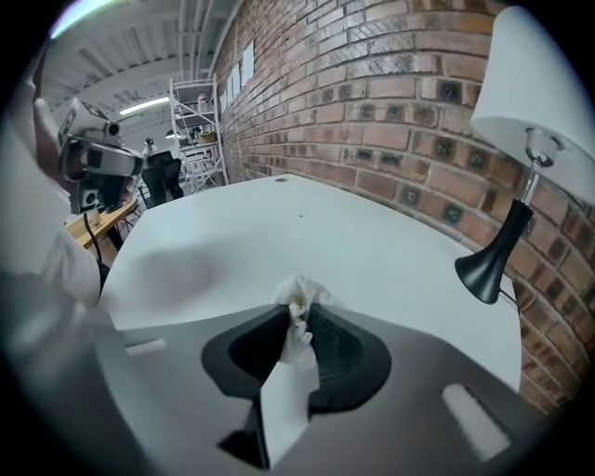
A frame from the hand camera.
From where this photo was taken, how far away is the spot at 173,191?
Close to 1494 mm.
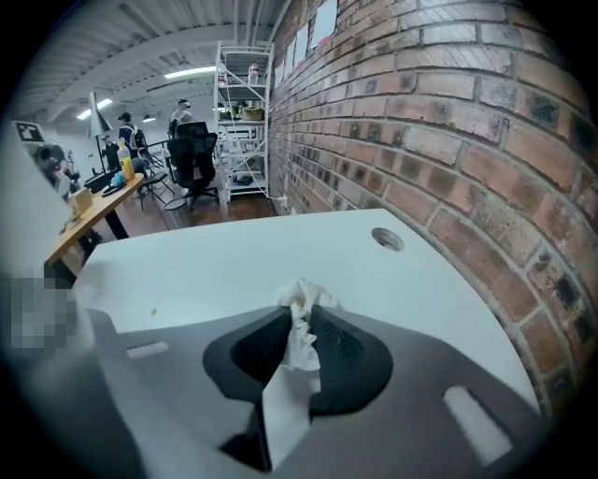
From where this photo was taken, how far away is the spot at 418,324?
Close to 105 mm.
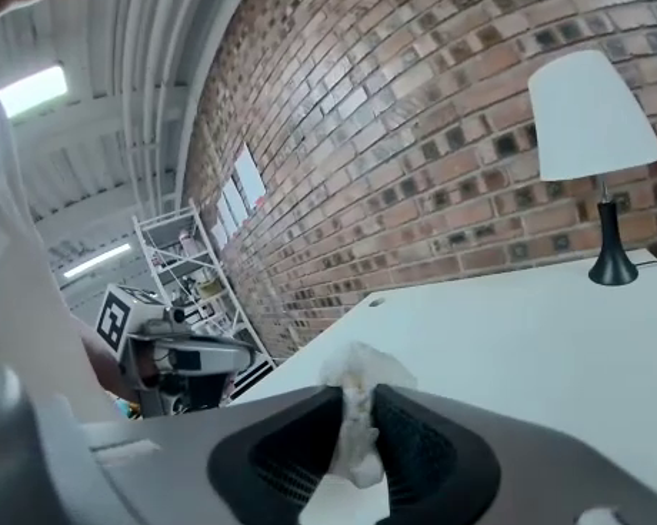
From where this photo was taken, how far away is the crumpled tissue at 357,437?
Close to 88 mm.
